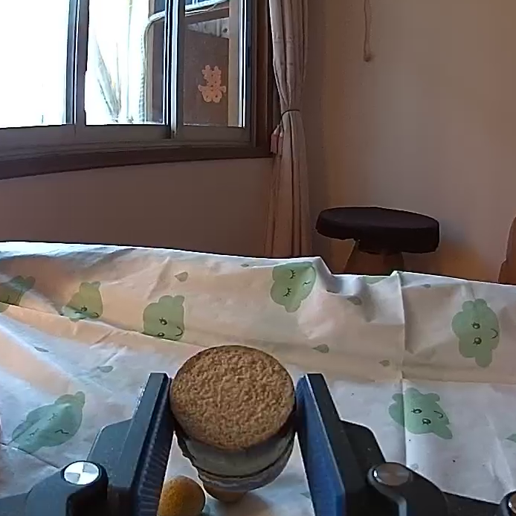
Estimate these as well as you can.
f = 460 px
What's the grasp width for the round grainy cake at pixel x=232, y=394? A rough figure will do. Just about 30 millimeters.
